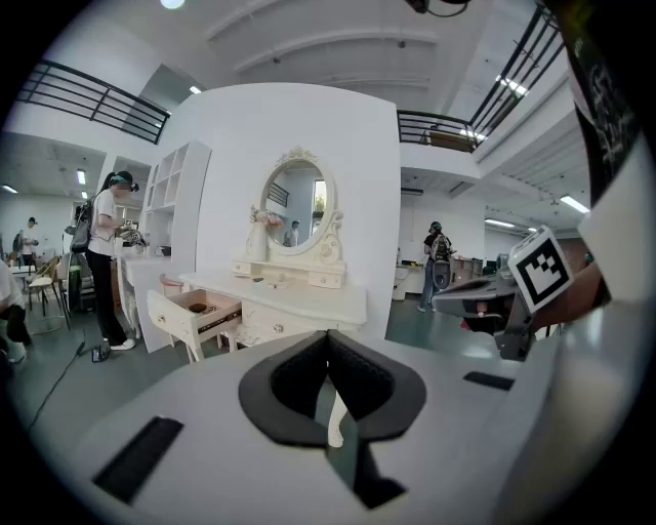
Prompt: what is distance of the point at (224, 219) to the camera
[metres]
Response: Somewhere near 1.10 metres.

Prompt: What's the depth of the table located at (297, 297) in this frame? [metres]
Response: Approximately 0.59 metres.

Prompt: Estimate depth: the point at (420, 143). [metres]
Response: It's about 2.28 metres away.

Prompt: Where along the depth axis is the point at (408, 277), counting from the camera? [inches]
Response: 138 inches or so.

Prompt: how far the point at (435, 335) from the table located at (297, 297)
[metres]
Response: About 2.49 metres, straight-line.

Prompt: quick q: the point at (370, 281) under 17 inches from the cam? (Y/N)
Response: N

